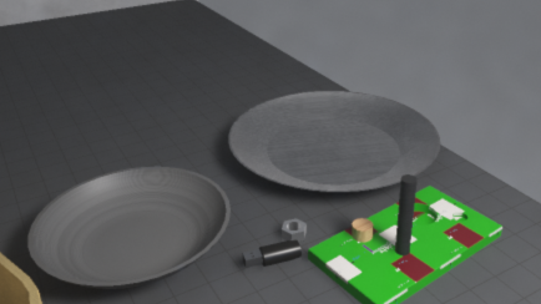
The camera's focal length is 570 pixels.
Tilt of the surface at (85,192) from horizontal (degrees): 50
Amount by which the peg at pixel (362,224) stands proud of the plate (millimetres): 10
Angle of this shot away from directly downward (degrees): 60
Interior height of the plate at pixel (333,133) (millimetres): 16
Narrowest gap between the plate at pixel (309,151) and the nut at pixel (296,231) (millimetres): 25
